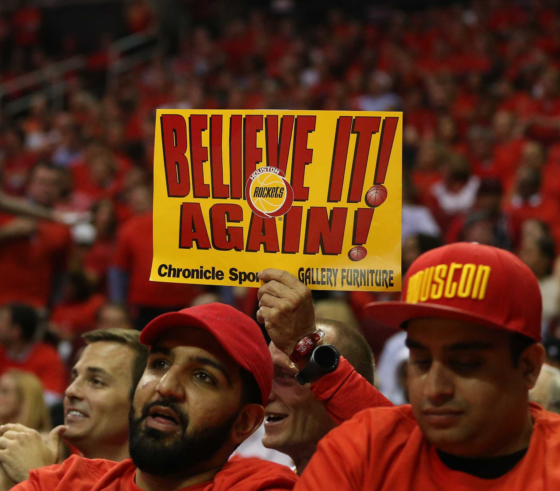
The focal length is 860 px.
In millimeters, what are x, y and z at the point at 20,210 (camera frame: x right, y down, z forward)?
(-1865, -253, 6230)

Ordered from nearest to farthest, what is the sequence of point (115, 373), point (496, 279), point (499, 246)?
point (496, 279)
point (115, 373)
point (499, 246)

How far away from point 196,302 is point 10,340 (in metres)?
1.24

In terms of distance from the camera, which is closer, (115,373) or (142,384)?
(142,384)

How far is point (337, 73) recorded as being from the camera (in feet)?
40.0

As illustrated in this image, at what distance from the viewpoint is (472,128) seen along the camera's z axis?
29.6 ft

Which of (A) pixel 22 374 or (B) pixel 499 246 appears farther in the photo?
(B) pixel 499 246

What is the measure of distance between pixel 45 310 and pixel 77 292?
59 cm

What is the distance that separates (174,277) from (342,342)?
1.67ft

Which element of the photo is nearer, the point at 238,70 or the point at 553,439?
the point at 553,439

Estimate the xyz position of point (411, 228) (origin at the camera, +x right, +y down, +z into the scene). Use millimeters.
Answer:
(1021, -131, 6695)

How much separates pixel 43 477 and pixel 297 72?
1029 cm

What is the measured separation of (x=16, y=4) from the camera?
16.1m

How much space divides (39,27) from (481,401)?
15.4m

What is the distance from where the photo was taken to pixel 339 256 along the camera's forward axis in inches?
85.9

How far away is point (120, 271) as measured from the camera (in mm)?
6477

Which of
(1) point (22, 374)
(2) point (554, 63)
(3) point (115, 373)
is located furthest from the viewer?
(2) point (554, 63)

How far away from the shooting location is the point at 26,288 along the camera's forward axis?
252 inches

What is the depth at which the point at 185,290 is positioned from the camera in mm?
6025

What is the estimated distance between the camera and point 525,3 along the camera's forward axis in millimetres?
13151

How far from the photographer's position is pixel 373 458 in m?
1.66

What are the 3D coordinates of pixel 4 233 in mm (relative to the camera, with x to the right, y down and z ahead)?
(-1984, -89, 6248)

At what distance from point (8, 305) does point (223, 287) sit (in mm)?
1604
